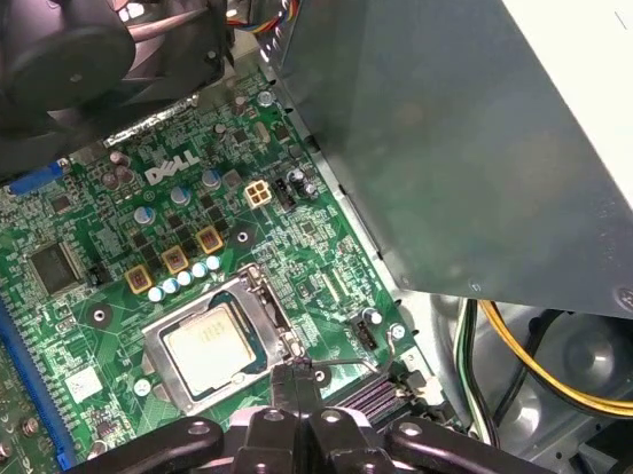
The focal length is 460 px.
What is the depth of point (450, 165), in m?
0.138
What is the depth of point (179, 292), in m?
0.214
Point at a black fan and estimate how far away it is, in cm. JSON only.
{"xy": [48, 73], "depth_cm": 11.8}
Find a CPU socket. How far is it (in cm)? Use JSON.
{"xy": [221, 342], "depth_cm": 20.7}
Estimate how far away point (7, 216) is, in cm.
21.0
